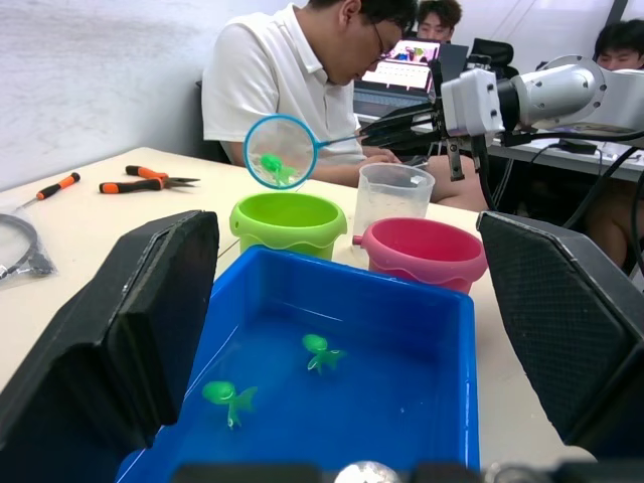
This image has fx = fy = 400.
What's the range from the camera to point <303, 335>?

Roughly 34.6 centimetres.

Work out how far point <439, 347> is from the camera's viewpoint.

Roughly 32.1 centimetres.

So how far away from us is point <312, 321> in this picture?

Roughly 35.5 centimetres.

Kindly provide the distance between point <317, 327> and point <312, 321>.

Roughly 0.7 centimetres.

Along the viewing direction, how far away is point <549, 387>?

Roughly 7.1 centimetres.

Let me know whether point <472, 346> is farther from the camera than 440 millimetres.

Nope.

